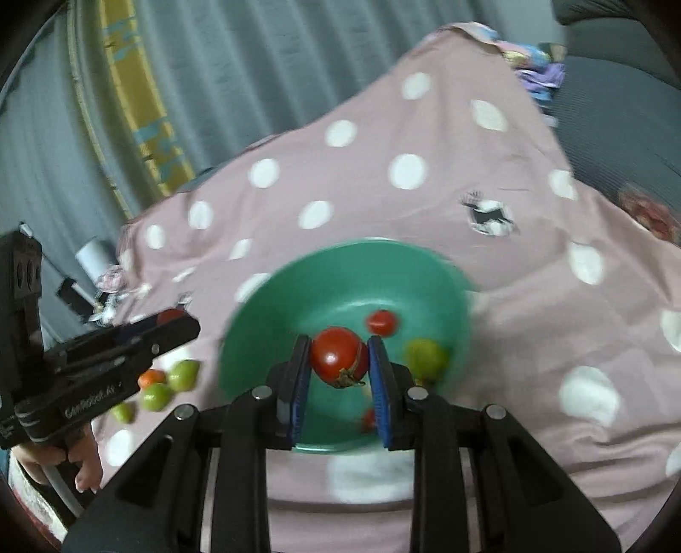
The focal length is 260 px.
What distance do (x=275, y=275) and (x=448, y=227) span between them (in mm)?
270

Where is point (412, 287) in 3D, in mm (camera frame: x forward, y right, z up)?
(251, 69, -10)

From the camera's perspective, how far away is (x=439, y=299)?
8.42 inches

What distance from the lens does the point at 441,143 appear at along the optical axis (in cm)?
39.8

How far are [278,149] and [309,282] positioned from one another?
0.424 metres

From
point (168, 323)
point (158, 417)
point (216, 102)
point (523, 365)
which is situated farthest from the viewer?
point (216, 102)

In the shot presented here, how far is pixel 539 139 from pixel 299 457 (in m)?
0.567

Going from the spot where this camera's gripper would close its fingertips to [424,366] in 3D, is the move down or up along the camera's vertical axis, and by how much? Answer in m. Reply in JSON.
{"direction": "down", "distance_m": 0.033}

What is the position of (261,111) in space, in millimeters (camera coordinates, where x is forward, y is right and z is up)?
(790, -300, 614)

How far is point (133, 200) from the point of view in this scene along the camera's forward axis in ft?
2.755

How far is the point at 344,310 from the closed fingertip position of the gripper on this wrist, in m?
0.165

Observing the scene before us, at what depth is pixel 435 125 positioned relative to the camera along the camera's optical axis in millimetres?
397

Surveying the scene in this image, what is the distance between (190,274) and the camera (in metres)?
0.586

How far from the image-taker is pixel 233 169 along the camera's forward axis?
22.27 inches

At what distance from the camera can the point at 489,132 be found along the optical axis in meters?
0.338

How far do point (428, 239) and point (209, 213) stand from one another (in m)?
0.521

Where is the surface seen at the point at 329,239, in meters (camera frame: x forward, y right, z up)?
(0.452, -0.023, 0.066)

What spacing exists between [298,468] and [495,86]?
0.609 m

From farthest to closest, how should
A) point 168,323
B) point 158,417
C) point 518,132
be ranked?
point 518,132 > point 158,417 > point 168,323

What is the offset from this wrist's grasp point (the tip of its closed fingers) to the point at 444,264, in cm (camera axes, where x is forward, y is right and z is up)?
(7.1, 8.1, 4.7)

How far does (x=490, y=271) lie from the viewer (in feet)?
0.937

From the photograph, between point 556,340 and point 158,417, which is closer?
point 556,340

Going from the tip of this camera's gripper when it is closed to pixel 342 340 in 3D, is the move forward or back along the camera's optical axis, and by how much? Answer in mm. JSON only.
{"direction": "back", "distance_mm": 21}

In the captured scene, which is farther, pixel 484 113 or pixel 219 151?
pixel 219 151

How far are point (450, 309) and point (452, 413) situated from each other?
0.138 meters

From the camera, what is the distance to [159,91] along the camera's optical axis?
2.189ft

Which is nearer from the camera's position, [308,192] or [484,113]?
[484,113]
